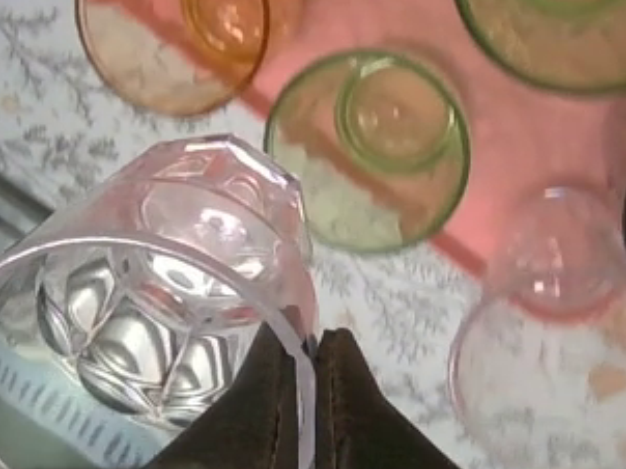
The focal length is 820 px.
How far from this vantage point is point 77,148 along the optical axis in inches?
18.12

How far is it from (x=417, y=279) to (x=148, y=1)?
0.201 m

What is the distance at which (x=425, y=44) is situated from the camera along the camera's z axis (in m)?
0.391

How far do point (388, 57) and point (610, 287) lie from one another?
0.119 meters

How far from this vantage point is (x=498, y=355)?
0.961ft

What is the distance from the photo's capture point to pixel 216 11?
409 mm

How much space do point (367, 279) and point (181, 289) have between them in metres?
0.271

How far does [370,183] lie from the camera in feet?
1.168

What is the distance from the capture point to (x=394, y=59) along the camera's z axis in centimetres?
31.2

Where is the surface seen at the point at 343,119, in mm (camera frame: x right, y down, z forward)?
(13, -48, 342)

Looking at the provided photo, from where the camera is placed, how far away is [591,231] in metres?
0.400

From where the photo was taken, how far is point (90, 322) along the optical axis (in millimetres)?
169

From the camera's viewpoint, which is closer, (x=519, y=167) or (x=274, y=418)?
(x=274, y=418)

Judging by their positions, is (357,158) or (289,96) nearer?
(289,96)

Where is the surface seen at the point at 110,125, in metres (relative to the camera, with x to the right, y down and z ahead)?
(-0.111, -0.060, 0.451)

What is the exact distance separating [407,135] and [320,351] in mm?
226

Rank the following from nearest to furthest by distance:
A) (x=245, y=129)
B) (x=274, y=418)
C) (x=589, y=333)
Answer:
(x=274, y=418) < (x=589, y=333) < (x=245, y=129)
